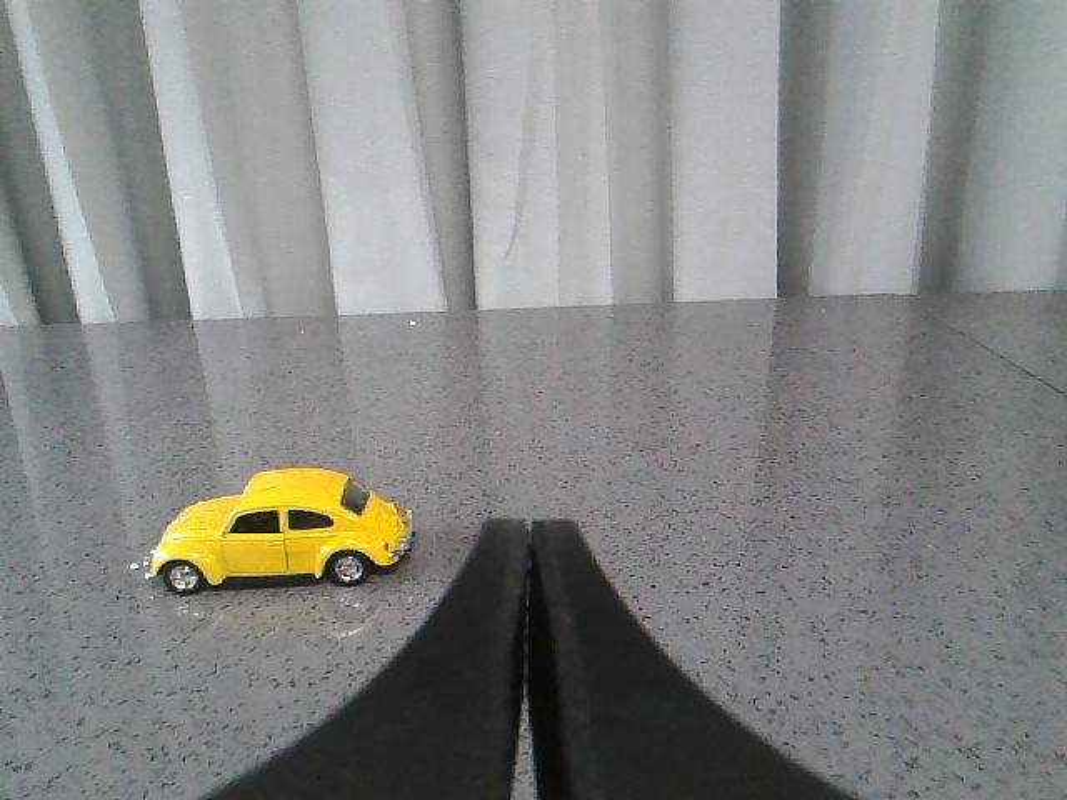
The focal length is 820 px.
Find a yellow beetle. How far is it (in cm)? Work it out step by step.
Location: (302, 520)
Opposite edges: (164, 535), (410, 522)
Span in the image = √((410 - 164)² + (535 - 522)²) = 246 px
Physical span ≈ 10.3 cm
Depth = focal length × physical span / span in the image = 820 × 10.3 / 246 = 34.3 cm
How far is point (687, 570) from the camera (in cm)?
35.1
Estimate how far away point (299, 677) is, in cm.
29.7
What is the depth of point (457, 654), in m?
0.08
